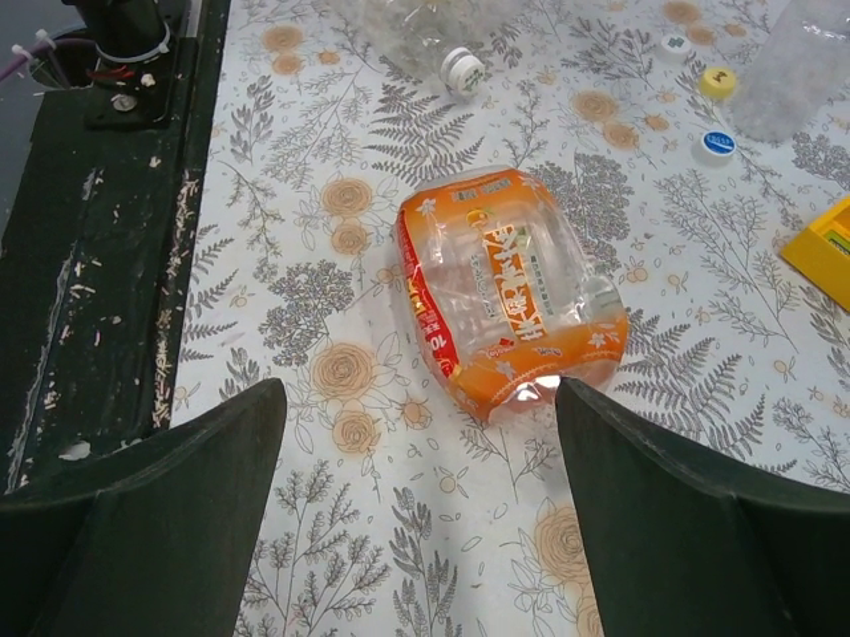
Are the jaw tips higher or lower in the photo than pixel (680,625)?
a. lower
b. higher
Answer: b
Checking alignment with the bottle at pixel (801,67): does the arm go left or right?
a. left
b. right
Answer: b
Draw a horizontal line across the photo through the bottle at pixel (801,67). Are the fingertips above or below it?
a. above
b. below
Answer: b
